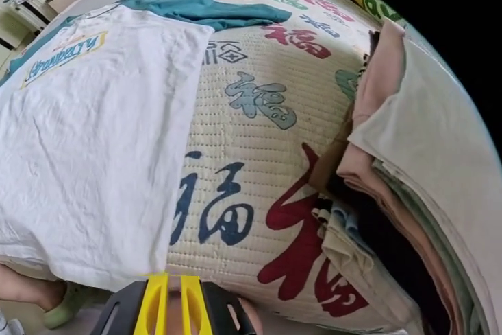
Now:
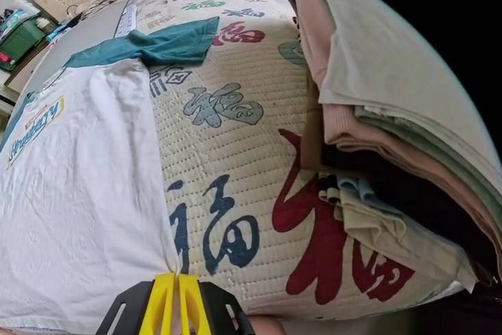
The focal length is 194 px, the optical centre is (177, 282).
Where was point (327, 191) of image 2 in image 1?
[319, 211]
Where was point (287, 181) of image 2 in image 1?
[291, 189]
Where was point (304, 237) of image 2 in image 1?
[287, 239]
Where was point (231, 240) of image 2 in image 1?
[227, 220]
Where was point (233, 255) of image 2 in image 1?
[225, 232]
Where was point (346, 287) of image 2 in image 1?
[306, 292]
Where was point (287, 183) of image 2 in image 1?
[290, 191]
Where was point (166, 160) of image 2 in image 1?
[192, 127]
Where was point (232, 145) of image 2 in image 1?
[256, 139]
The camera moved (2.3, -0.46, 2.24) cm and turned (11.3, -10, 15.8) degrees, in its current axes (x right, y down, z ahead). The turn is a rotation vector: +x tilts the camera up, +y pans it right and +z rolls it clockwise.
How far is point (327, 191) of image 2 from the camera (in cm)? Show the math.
Same point in image 1: (319, 211)
Lens distortion: too large to triangulate
Estimated depth: about 15.3 cm
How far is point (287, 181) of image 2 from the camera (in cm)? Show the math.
Same point in image 1: (291, 189)
Lens distortion: too large to triangulate
Estimated depth: about 17.3 cm
